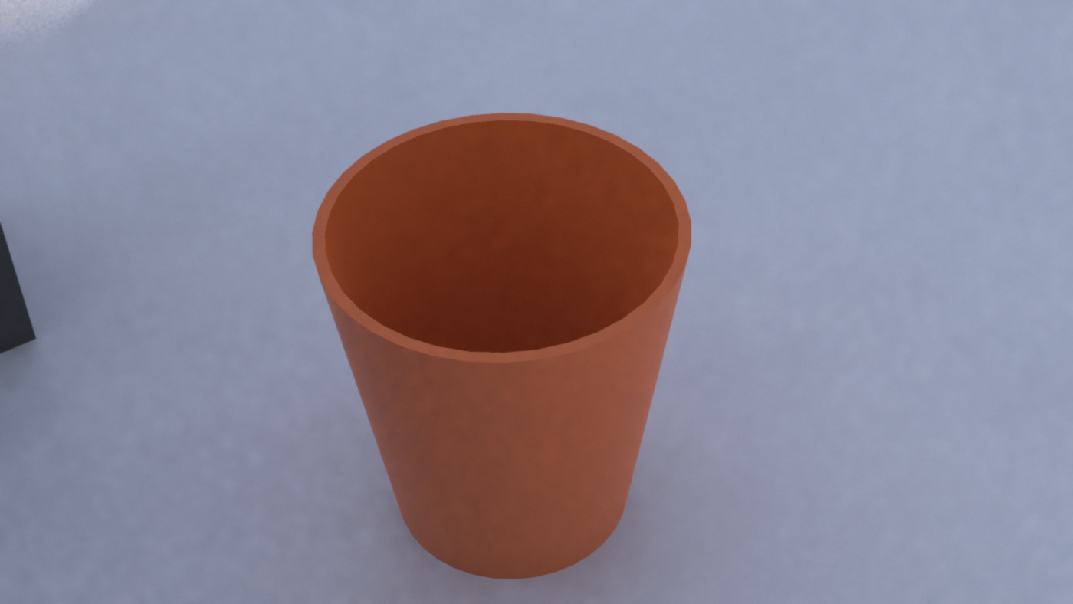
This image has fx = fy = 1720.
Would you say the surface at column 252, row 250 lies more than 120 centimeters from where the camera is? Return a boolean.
false
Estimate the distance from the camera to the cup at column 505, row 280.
45.7 centimeters or so.
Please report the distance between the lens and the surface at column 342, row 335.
The camera is 39.5 centimeters from the surface at column 342, row 335.
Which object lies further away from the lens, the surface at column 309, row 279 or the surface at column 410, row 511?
I think the surface at column 309, row 279.
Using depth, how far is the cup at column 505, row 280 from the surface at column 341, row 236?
6.0 centimeters
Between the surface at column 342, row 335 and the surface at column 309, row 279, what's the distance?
Somewhere around 13.3 centimeters.
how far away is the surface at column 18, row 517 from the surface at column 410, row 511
I'd say 10.8 centimeters.
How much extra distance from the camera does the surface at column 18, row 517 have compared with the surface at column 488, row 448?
Around 6.5 centimeters deeper.
